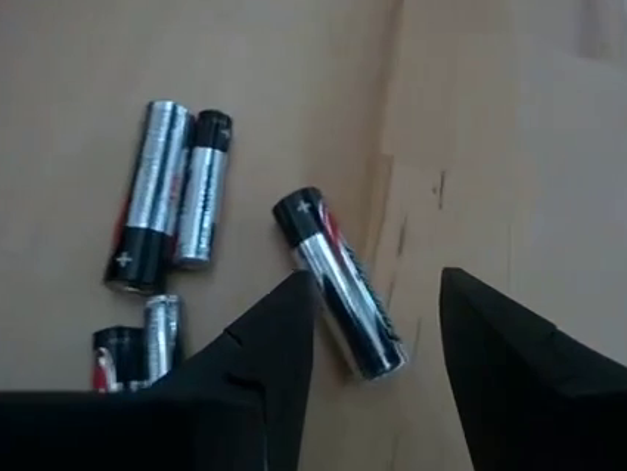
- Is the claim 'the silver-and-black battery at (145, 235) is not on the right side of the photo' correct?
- Yes
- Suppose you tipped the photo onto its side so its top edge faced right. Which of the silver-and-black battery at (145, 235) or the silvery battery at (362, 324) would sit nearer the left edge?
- The silvery battery
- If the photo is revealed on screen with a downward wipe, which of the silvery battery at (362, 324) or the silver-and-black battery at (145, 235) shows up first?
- The silver-and-black battery
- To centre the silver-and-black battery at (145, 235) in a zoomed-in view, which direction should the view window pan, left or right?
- Left
